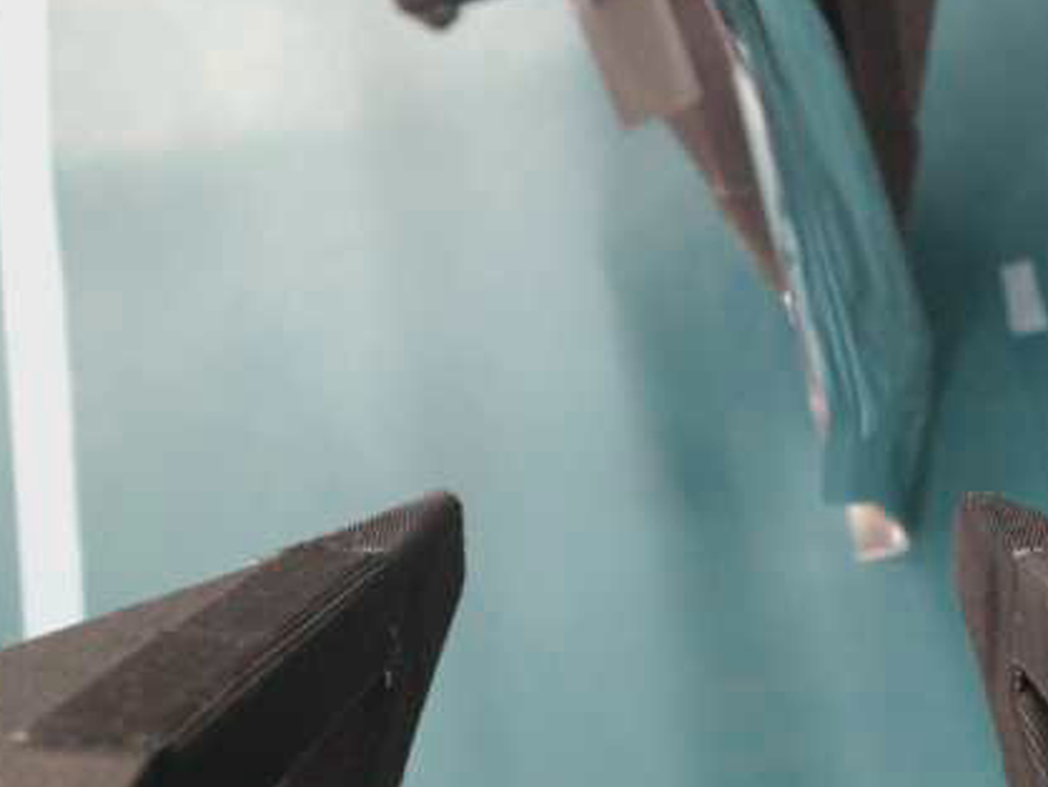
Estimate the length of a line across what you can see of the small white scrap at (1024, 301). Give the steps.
True size ≈ 1.9 cm
Opposite edges: (1018, 262), (1030, 334)
Apparent size = √((1030 - 1018)² + (334 - 262)²) = 73 px
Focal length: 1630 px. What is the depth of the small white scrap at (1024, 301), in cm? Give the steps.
Distance from the camera = focal length × true size / apparent size = 1630 × 1.9 / 73 = 42.4 cm
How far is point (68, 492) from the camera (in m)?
0.416
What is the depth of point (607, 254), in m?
0.416
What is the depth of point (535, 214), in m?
0.421
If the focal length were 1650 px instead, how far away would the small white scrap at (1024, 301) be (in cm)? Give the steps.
Distance from the camera = focal length × true size / apparent size = 1650 × 1.9 / 73 = 42.9 cm
